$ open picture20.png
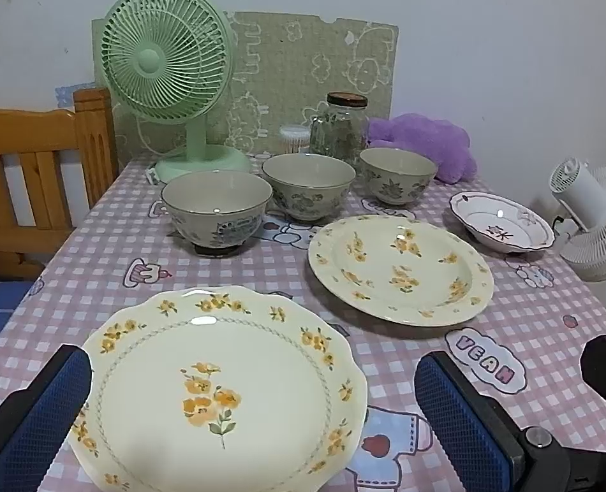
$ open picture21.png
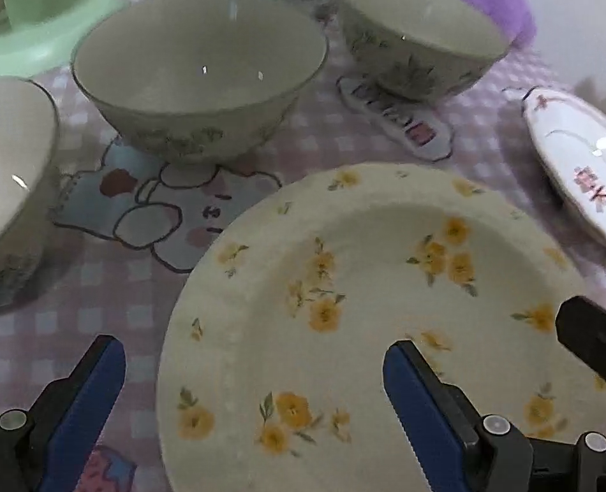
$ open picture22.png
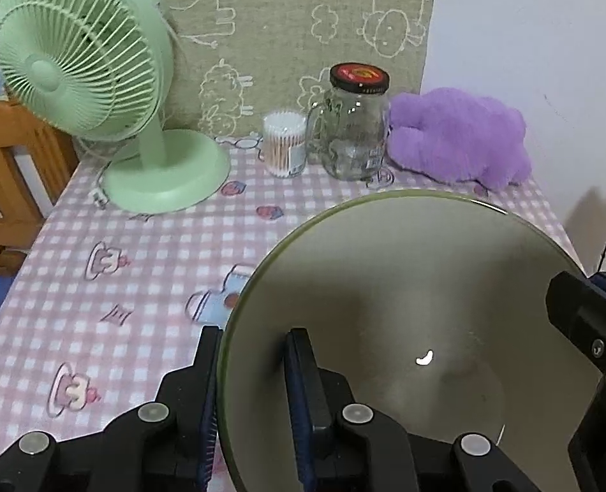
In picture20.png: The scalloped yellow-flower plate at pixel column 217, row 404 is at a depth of 27.0cm.
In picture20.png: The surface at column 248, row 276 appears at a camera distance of 42.0cm.
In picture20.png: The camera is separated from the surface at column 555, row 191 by 71.8cm.
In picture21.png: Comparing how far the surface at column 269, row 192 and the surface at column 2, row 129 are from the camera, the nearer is the surface at column 2, row 129.
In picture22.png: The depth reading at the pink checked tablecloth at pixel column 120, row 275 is 38.7cm.
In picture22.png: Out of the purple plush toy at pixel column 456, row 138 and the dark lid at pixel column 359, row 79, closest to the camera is the dark lid.
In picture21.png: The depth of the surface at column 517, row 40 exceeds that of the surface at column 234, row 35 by 14.7cm.
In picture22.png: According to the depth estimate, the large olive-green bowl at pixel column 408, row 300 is 14.4cm from the camera.
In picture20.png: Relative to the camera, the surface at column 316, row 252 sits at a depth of 41.3cm.
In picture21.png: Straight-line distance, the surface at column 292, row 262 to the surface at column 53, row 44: 27.4cm.
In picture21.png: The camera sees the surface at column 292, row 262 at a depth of 16.0cm.
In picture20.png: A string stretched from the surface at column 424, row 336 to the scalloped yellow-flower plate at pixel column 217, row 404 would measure 20.5cm.
